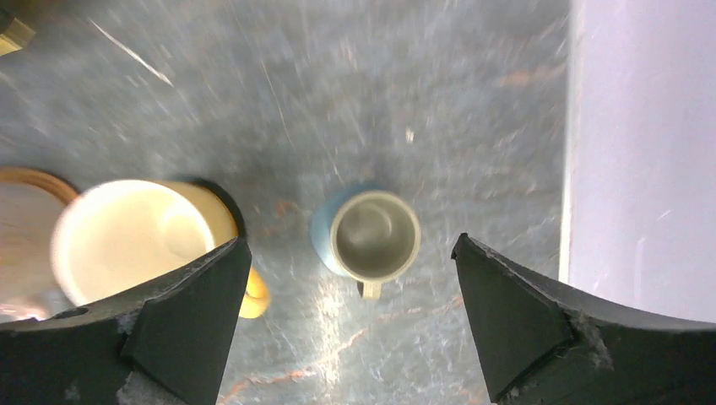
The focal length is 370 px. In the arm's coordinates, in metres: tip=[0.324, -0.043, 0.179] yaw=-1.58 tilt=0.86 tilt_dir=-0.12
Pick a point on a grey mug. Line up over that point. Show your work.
Grey mug: at (374, 233)
Going straight down, the gripper lands at: (333, 221)
Error right in the image ~ 0.039 m
Error up in the image ~ -0.016 m
Image right, in the arm's axes = (cos(yaw), sin(yaw)) = (cos(-1.58), sin(-1.58)) = (-0.009, -1.000)
Image up, in the arm's axes = (-sin(yaw), cos(yaw)) = (1.000, -0.009)
Move = error right * image right + error up * image up = 0.039 * (-0.009, -1.000) + (-0.016) * (1.000, -0.009) = (-0.016, -0.039) m
Target = tip + move = (0.324, -0.043) + (-0.016, -0.039) = (0.308, -0.082) m
Distance to move = sqrt((-0.016)**2 + (-0.039)**2) = 0.042 m
Already lined up (within 0.02 m)? 0.042 >= 0.02, so no
